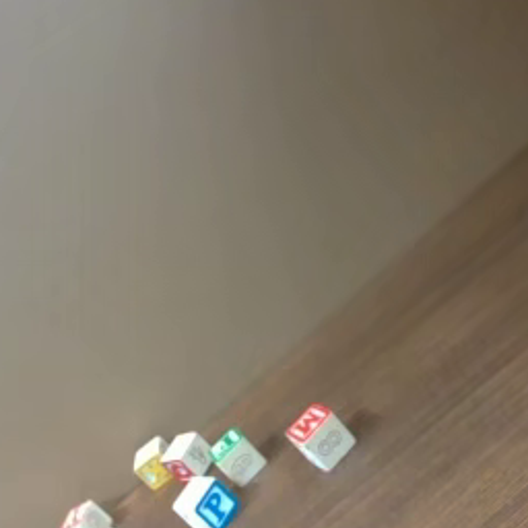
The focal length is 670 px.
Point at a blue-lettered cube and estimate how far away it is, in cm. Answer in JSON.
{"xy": [207, 504], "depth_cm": 49.0}
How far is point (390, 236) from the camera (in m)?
0.657
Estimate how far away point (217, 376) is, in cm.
64.4
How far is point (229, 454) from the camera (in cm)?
51.1
